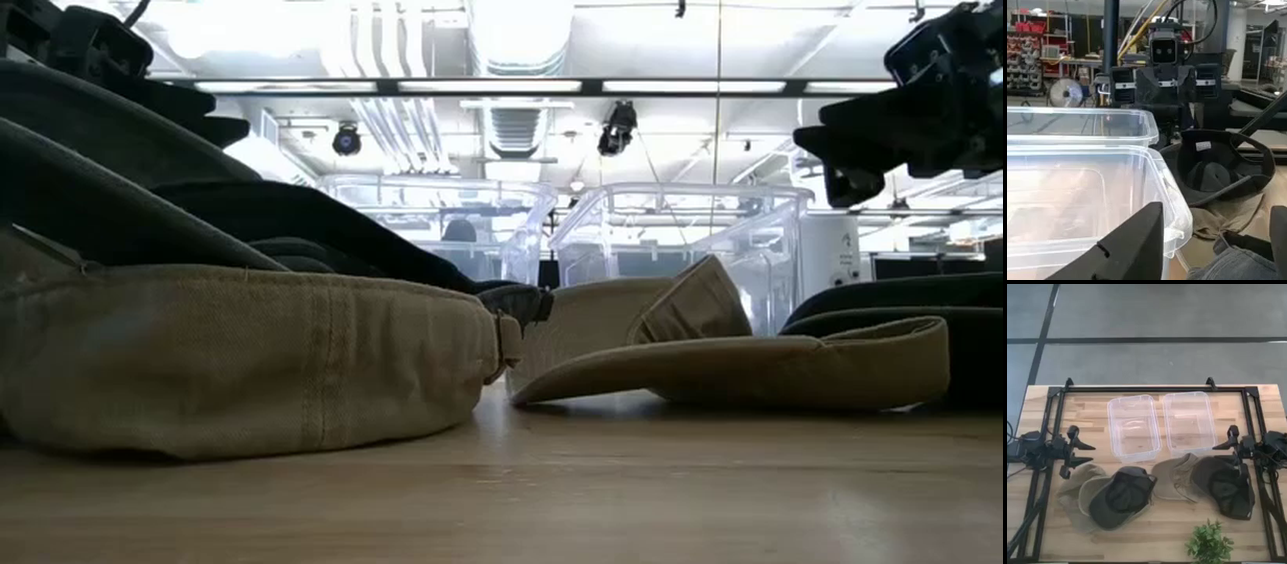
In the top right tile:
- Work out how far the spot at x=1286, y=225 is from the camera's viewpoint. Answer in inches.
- That's 3.4 in.
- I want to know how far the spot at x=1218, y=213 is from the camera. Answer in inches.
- 17.3 in or so.
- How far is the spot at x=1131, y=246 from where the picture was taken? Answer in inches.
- Approximately 2.9 in.
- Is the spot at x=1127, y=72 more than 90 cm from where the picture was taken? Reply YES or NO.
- NO
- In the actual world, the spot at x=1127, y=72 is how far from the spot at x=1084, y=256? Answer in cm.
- It's about 48.7 cm.
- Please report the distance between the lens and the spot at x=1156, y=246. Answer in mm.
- Somewhere near 86 mm.
